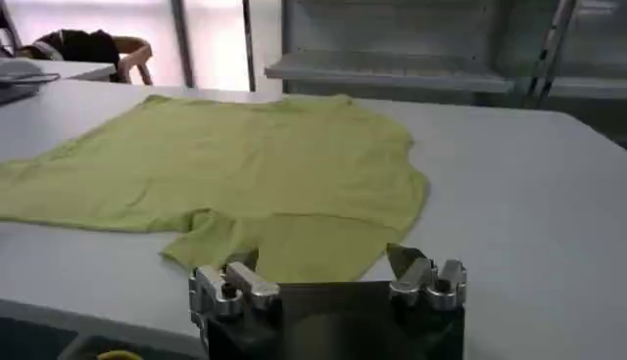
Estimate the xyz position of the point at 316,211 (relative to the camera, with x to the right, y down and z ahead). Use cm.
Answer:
(0.0, 2.7, 34.3)

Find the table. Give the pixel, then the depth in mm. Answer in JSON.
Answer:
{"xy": [529, 196], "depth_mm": 377}

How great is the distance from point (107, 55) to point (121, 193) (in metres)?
1.835

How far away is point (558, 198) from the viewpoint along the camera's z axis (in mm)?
373

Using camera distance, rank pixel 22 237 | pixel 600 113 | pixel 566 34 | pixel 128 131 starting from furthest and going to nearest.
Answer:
1. pixel 600 113
2. pixel 566 34
3. pixel 128 131
4. pixel 22 237

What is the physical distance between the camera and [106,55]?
1.769m

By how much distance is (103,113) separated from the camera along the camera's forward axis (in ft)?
1.991

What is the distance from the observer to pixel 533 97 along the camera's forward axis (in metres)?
1.033

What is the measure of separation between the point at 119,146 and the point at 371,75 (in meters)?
0.935

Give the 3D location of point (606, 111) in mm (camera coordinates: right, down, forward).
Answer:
(1225, -318, 1359)

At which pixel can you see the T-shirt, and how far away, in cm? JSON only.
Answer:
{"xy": [226, 176], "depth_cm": 40.7}

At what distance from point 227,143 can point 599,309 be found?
1.509ft

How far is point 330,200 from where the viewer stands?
36.4 centimetres

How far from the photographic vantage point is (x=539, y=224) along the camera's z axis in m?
0.330

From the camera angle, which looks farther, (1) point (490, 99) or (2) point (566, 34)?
(1) point (490, 99)

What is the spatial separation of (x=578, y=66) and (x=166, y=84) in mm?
2177

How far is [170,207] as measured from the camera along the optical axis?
0.347 metres

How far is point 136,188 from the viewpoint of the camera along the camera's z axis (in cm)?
38.1

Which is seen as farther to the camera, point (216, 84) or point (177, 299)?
point (216, 84)
